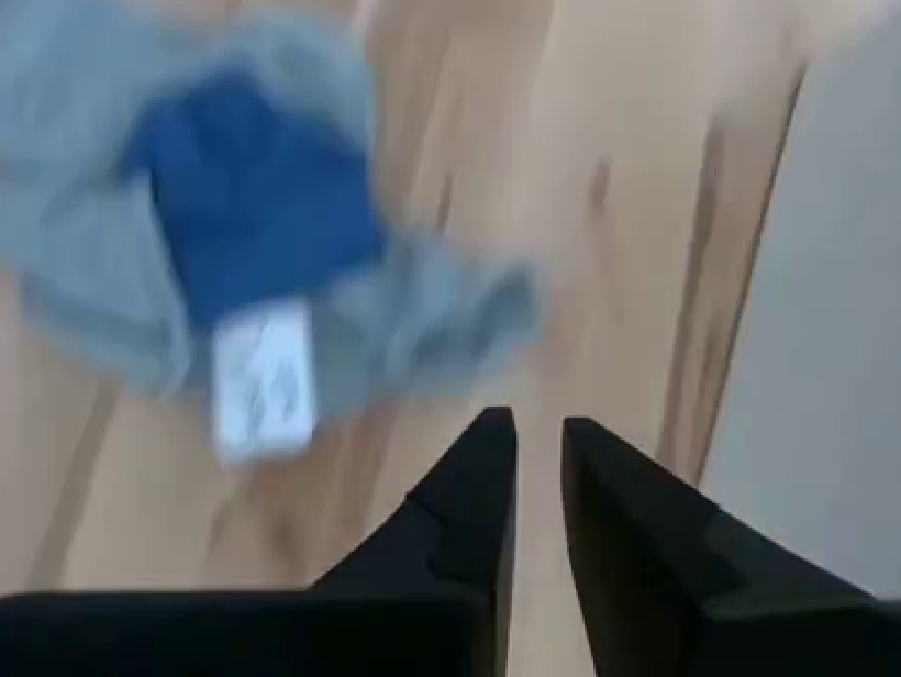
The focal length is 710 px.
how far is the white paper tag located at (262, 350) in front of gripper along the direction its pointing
148mm
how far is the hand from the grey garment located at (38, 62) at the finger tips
264mm
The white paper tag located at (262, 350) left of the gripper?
Yes
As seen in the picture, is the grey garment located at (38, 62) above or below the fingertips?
Above
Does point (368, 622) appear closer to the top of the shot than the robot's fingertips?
No
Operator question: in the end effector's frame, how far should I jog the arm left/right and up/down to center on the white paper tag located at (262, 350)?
Left 89mm, then down 48mm
